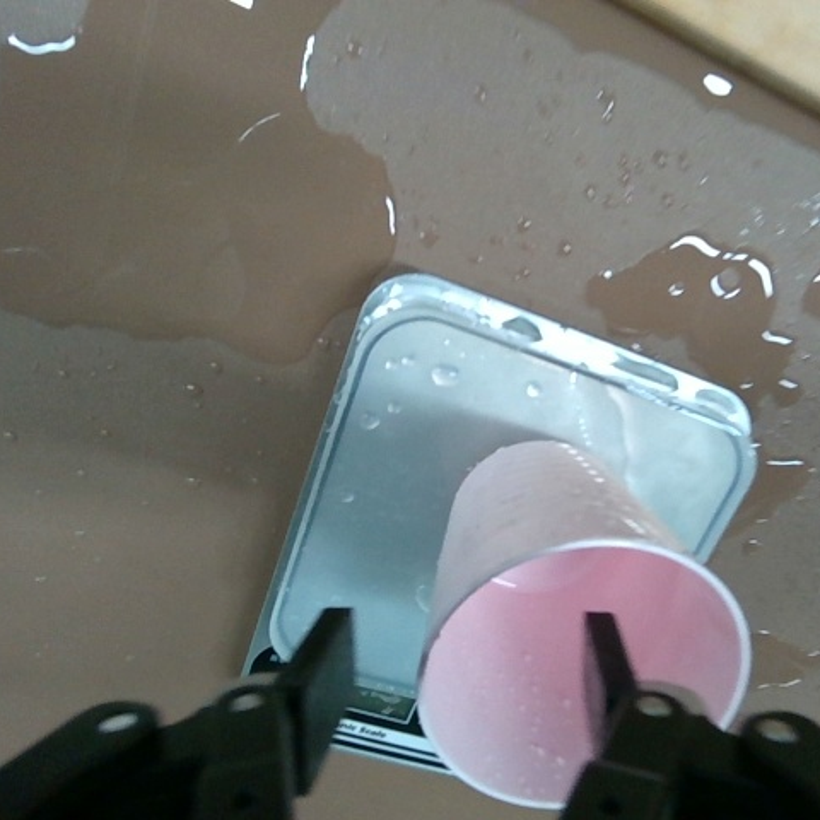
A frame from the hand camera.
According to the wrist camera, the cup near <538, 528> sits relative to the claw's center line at 4 cm up.
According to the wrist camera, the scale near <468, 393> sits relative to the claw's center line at 7 cm up.
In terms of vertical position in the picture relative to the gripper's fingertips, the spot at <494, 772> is further down.
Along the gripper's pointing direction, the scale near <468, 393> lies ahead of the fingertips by 5 cm.
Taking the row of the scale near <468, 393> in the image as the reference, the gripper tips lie below it.
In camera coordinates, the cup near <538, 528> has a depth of 15 cm.
